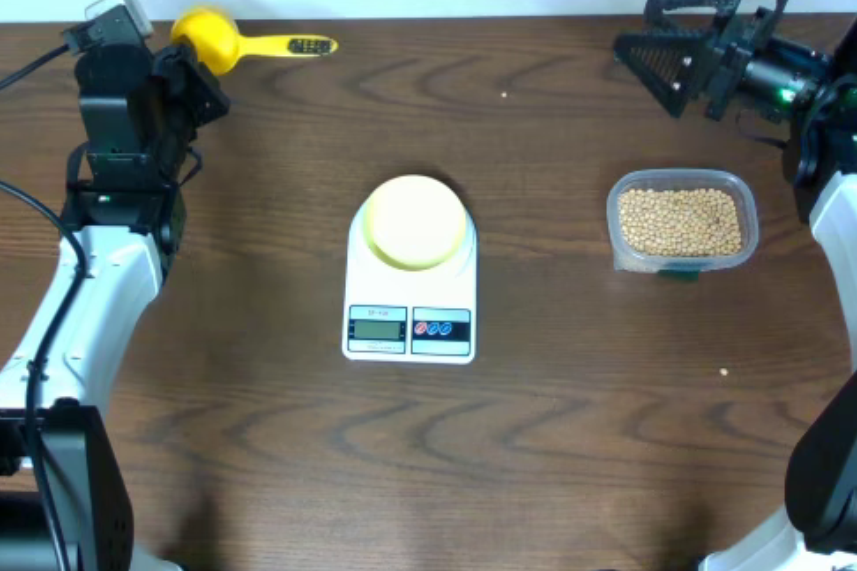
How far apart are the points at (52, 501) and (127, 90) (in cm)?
30.0
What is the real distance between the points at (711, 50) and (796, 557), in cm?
36.7
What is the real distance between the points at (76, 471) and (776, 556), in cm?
47.1
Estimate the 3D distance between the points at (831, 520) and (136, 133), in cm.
52.8
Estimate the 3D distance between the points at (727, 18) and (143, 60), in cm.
49.5
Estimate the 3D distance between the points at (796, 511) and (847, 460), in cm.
6.5
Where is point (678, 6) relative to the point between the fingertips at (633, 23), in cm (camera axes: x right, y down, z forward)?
4.6, -2.2, 1.9
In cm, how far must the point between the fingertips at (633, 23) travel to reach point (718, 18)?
7.9
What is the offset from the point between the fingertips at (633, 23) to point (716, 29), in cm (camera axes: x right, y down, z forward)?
7.8, -0.1, 1.6
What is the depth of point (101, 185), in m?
0.64
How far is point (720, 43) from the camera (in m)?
0.60
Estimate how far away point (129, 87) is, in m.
0.59
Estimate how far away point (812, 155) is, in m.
0.59
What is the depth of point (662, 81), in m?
0.65
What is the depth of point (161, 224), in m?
0.62
